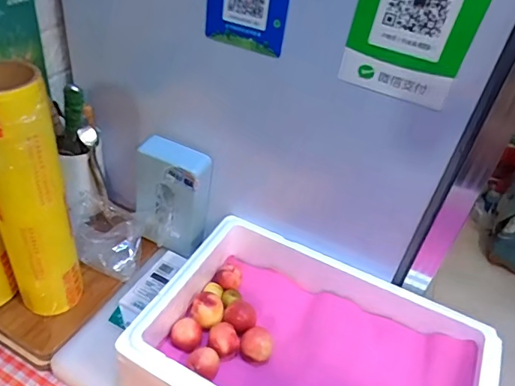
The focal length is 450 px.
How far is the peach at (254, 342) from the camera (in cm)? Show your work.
Opposite edges: (257, 325), (257, 363)
True size ≈ 5.2 cm
Apparent size = 363 − 325 = 38 px
Depth = focal length × true size ÷ apparent size = 450 × 5.2 ÷ 38 = 61.6 cm
